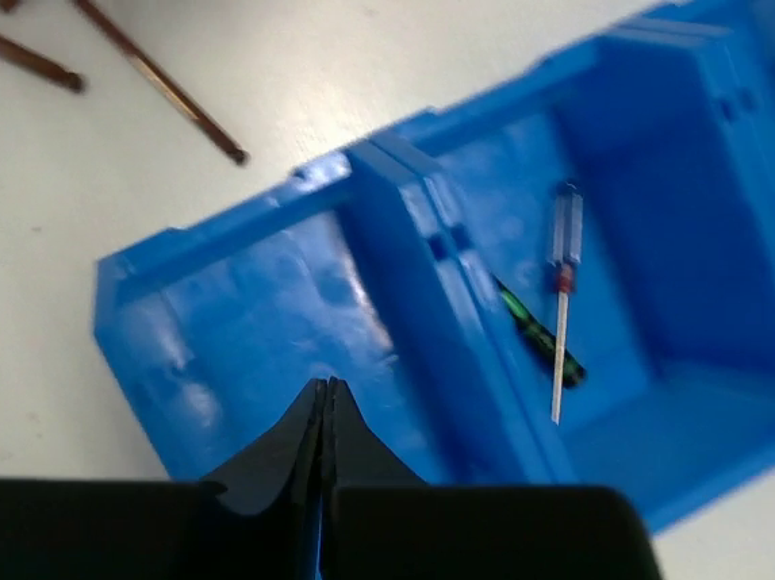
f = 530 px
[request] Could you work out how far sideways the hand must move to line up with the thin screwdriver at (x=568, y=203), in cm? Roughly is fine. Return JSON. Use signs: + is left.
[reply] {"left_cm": -15}
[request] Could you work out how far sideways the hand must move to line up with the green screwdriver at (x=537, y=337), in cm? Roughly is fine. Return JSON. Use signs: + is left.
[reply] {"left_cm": -13}
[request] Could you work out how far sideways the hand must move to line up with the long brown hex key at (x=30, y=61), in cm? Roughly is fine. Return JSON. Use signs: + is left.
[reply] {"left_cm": 18}
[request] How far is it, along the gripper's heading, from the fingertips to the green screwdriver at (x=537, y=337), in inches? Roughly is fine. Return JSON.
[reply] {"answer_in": 5}
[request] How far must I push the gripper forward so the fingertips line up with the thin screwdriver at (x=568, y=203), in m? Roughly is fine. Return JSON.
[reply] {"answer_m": 0.20}
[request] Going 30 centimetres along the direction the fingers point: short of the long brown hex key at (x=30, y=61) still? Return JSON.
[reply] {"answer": false}
